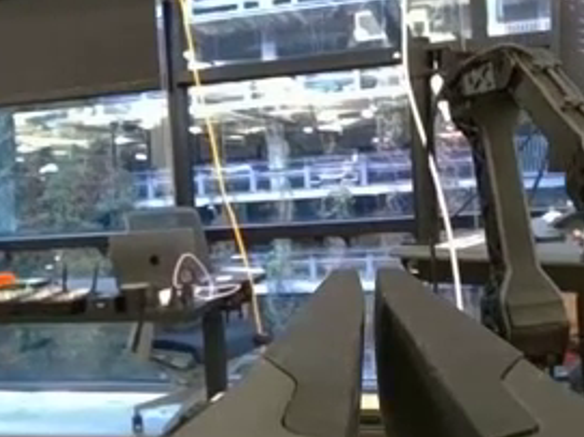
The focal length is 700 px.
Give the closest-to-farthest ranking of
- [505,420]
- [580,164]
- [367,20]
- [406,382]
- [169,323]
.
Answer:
[505,420] < [406,382] < [580,164] < [169,323] < [367,20]

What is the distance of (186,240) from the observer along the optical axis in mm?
2068

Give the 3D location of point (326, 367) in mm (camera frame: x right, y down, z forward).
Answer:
(4, 15, 72)

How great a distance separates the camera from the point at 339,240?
9.845ft

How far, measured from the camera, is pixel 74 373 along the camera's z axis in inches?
129.85

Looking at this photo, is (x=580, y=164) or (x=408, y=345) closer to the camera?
(x=408, y=345)

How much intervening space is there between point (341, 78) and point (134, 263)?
51.70 inches

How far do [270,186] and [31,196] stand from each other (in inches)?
44.22

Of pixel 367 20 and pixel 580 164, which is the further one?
pixel 367 20

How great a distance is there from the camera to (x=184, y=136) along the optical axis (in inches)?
119.82

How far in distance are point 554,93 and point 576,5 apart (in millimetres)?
354

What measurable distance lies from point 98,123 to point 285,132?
2.776ft

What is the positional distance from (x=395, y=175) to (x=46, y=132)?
158.2 centimetres

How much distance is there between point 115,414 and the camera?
2.928 metres

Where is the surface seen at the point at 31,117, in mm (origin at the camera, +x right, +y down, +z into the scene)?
(-1188, -465, 3160)

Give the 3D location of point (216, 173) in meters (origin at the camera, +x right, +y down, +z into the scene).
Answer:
(-0.328, -0.201, 3.046)

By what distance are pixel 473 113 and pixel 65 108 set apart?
2715 mm

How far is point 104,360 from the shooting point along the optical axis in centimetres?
325.7

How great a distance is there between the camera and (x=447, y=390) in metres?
0.069

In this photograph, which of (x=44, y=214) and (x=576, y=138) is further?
(x=44, y=214)

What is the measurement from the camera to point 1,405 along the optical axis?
10.274 ft

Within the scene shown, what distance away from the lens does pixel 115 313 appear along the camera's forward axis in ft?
6.005

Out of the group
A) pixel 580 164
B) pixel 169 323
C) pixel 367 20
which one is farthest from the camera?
pixel 367 20
